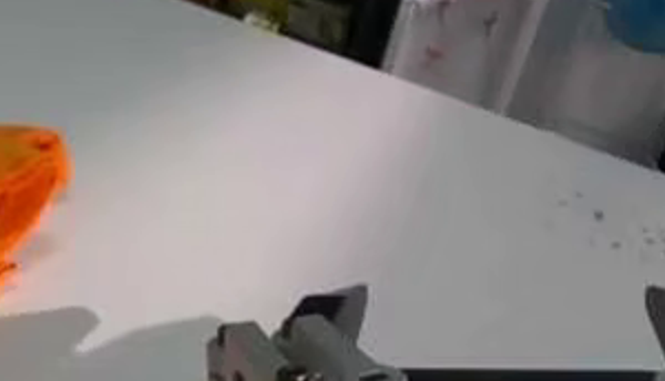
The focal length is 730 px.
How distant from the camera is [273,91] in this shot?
0.567 metres

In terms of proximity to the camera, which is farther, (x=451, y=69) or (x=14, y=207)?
(x=451, y=69)

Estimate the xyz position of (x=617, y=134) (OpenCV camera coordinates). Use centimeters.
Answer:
(79.2, -15.4, 191.6)

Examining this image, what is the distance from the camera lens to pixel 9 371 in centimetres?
27.9

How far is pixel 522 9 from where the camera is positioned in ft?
4.921

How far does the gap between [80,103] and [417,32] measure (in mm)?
1203

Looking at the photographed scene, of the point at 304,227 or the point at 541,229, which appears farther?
the point at 541,229

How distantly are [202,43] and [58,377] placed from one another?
38.5cm

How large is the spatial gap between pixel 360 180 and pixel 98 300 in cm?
19.6

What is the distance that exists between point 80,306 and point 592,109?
71.29 inches

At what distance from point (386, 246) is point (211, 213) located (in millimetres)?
95

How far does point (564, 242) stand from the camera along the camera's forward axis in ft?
1.539

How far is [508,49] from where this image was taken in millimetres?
1551

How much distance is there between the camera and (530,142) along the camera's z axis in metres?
0.617

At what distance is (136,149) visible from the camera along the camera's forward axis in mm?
438

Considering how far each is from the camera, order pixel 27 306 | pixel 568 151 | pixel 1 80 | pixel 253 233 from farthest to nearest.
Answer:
1. pixel 568 151
2. pixel 1 80
3. pixel 253 233
4. pixel 27 306

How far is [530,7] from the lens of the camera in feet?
4.888

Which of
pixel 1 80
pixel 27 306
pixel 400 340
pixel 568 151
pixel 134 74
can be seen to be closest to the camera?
pixel 27 306

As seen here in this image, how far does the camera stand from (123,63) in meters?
0.539

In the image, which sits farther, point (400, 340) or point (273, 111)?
point (273, 111)

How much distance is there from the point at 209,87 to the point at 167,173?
0.137 meters

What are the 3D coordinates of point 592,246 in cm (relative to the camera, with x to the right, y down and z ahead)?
(17.6, 3.9, 47.4)

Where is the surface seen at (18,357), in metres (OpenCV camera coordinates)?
(-0.107, 0.057, 0.285)
